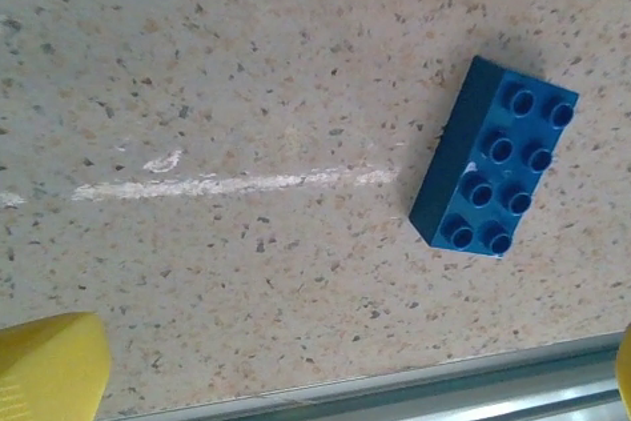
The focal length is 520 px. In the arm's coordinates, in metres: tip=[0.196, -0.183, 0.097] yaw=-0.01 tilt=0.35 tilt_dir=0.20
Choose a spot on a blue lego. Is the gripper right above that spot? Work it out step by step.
Blue lego: pixel (497, 157)
Going straight down, the gripper lands at: (273, 165)
Offset right in the picture ≈ 0.067 m
Offset up in the picture ≈ 0.003 m
Picture right, in the arm's axes = (cos(yaw), sin(yaw)) = (cos(-0.01), sin(-0.01)) = (1.000, -0.010)
Picture up, in the arm's axes = (-sin(yaw), cos(yaw)) = (0.010, 1.000)
Move = offset right × picture right + offset up × picture up = 0.067 × (1.000, -0.010) + 0.003 × (0.010, 1.000) = (0.067, 0.002) m
Goal = tip + move = (0.196, -0.183) + (0.067, 0.002) = (0.263, -0.181) m
Distance to move = √(0.067² + 0.002²) = 0.067 m
Lined up (within 0.02 m)? 0.067 ≥ 0.02, so no
